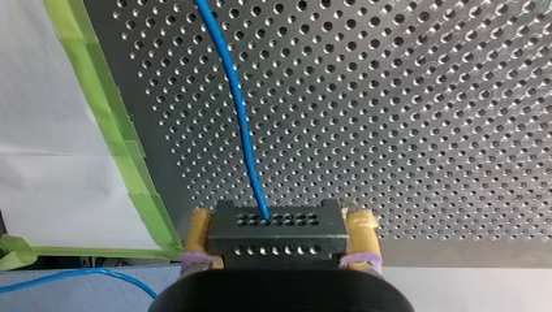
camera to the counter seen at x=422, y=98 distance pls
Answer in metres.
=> Approx. 0.379 metres.
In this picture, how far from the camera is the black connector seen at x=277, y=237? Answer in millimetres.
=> Approx. 111 millimetres.
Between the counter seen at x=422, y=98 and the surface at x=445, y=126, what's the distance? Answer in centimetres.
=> Approx. 4.4 centimetres.
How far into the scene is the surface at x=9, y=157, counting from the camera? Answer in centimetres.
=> Approx. 54.0 centimetres.
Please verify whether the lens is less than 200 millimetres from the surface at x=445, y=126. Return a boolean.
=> False
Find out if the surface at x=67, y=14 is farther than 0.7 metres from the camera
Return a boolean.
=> False
